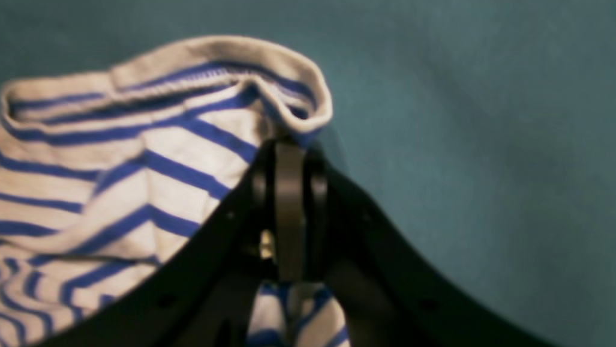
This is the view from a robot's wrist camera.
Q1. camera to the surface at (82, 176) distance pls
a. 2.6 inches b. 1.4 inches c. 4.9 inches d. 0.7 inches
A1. c

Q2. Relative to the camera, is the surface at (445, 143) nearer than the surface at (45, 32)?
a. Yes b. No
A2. a

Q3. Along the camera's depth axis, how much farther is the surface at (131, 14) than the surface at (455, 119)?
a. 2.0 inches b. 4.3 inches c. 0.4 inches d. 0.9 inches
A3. d

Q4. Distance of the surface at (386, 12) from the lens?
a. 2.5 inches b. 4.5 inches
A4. b

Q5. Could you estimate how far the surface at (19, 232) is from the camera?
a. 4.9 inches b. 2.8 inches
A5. a

